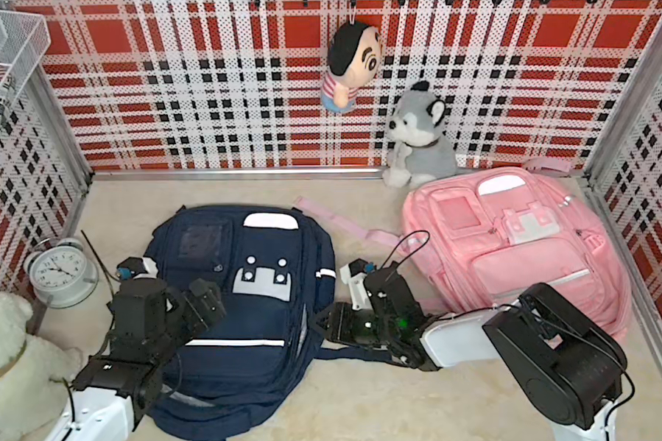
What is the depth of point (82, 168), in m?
1.23
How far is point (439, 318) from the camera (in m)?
0.77
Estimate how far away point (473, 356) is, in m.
0.67
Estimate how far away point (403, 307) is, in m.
0.81
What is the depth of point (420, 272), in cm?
101.4
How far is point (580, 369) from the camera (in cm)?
53.9
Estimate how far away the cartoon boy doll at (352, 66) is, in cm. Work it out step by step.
Actual size ≈ 15.5 cm
Edge pixels: (347, 111), (358, 22)
Apparent size = √((358 - 347)² + (111 - 22)²) = 90 px
Focal length ≈ 540 px
Depth = focal length · actual size / apparent size = 540 · 15.5 / 90 = 93.0 cm
